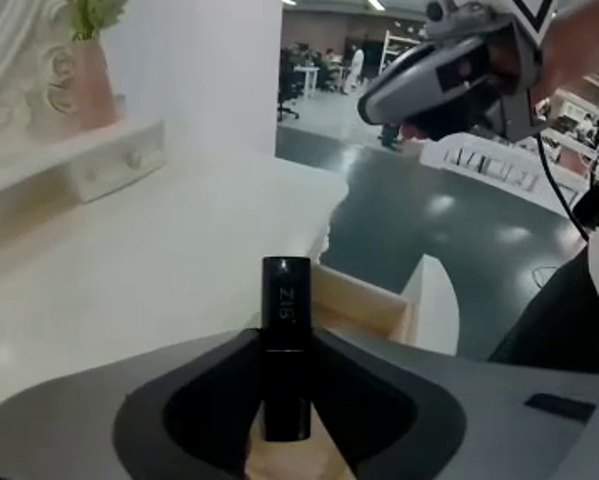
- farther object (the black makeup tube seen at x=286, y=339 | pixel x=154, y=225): pixel x=154, y=225
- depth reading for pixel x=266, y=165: 46 centimetres
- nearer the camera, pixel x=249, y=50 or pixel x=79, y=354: pixel x=79, y=354
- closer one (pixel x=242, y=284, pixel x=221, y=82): pixel x=242, y=284
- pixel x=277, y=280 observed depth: 11 centimetres
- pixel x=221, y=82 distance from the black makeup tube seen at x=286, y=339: 73 centimetres
